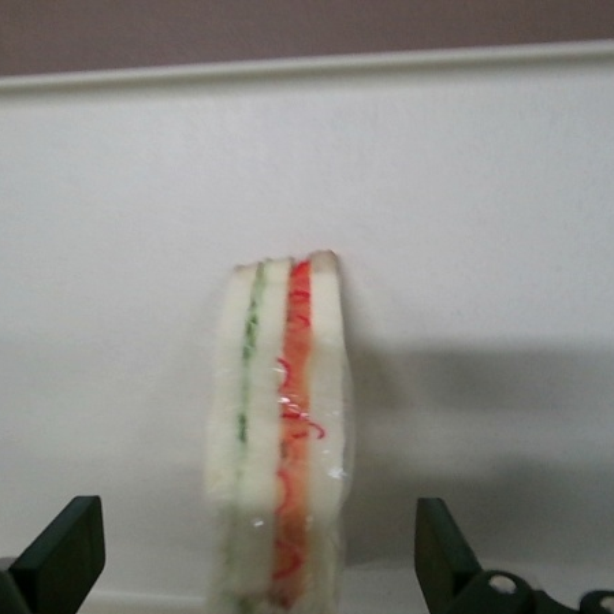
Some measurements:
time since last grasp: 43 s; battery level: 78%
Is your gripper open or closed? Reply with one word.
Open

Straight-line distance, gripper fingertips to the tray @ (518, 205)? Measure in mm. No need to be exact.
163 millimetres

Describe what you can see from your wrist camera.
A sandwich in clear wrapping, with a green filling layer and a red-orange one between pieces of white bread, stands in front of a plain white surface. Two black gripper fingers show at the bottom corners, one on either side of it. A brownish area is visible beyond the white edge at the top.

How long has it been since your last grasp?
43 seconds

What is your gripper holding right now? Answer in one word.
Nothing

